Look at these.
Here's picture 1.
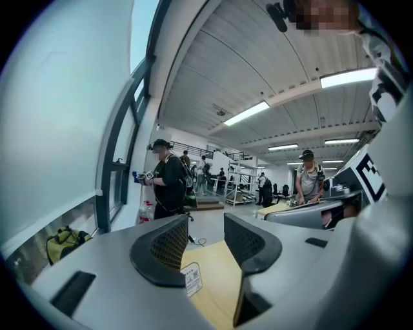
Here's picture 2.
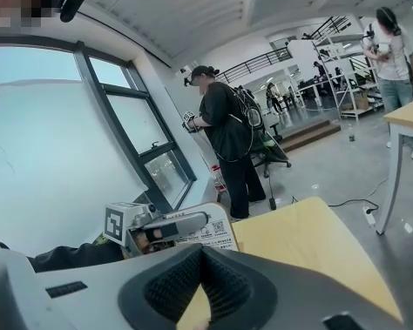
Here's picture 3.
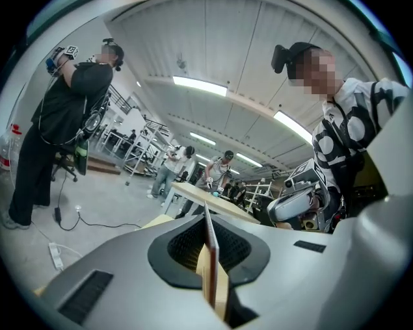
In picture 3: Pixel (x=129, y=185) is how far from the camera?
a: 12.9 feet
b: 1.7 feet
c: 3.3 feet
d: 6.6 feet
d: 6.6 feet
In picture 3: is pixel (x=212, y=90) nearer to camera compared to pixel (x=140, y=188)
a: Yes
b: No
a: Yes
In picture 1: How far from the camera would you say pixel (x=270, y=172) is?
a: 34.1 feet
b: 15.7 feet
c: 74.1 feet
b: 15.7 feet
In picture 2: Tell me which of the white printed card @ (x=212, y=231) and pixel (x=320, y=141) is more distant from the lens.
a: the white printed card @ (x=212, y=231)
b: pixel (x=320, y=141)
b: pixel (x=320, y=141)
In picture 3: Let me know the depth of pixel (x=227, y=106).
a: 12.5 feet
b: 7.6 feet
b: 7.6 feet
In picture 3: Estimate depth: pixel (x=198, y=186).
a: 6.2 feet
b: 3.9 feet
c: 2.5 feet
a: 6.2 feet
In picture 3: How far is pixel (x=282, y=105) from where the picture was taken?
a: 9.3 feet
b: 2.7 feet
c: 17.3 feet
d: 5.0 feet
d: 5.0 feet
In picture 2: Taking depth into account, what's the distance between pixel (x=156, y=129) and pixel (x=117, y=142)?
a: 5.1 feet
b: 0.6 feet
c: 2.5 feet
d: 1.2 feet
c: 2.5 feet
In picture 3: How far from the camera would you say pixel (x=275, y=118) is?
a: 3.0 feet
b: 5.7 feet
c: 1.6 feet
b: 5.7 feet
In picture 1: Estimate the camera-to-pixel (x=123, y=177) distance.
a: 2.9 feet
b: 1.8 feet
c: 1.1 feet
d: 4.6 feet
d: 4.6 feet
